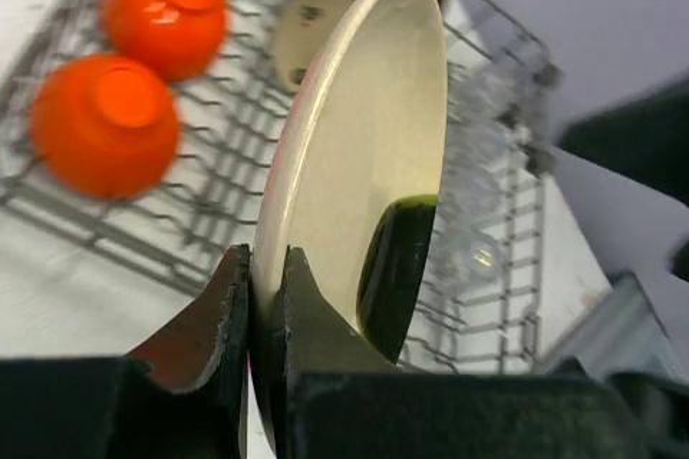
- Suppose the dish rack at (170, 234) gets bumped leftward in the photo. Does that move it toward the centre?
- No
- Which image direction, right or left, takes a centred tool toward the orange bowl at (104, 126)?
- Left
